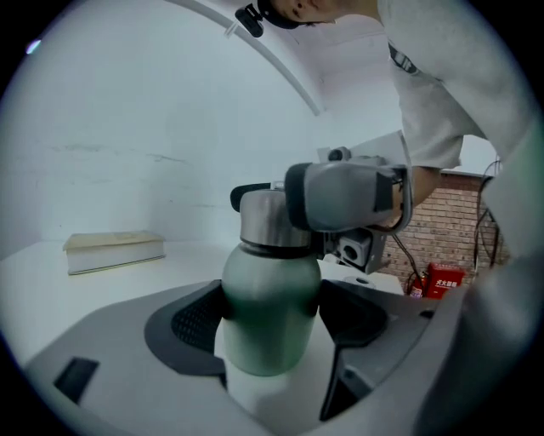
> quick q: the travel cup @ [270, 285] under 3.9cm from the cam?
No
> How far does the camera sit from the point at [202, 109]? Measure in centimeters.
40.7cm
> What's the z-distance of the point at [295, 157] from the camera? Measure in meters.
0.959m
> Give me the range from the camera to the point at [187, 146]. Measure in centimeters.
39.6cm
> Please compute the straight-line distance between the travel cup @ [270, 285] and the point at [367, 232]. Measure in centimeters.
10.8cm
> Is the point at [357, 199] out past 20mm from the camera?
Yes
